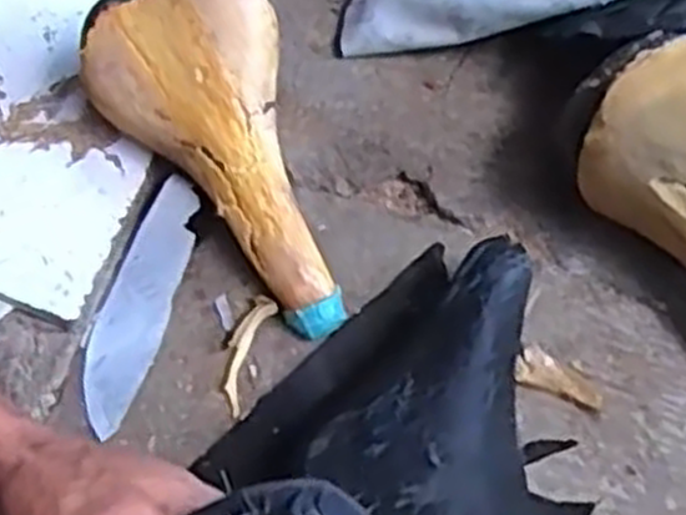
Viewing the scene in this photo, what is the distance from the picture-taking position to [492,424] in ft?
1.957

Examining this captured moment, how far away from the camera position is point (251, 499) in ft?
1.111

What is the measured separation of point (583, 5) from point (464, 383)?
26.0cm

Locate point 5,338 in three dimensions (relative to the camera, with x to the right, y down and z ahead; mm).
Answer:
(-221, 53, 644)

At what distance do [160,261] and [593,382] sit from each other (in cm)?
28.3

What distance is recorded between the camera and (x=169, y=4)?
24.61 inches

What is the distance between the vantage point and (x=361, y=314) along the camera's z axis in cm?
65.8

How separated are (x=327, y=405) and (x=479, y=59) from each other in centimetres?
27.2

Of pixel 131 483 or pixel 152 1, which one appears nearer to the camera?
pixel 131 483

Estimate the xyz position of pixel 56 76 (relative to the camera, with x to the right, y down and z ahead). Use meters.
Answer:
(-0.205, -0.128, 0.687)

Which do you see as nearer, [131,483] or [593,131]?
[131,483]

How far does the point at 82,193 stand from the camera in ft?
2.189

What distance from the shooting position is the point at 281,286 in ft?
2.095

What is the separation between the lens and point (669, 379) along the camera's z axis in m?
0.660

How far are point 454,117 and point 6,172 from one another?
0.314 metres

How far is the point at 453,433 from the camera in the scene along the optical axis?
0.577 m

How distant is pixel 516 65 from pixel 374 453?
29.6 centimetres

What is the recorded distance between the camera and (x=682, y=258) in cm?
63.8

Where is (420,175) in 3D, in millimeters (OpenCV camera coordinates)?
(52, -57, 694)

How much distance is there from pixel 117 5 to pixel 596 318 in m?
0.367
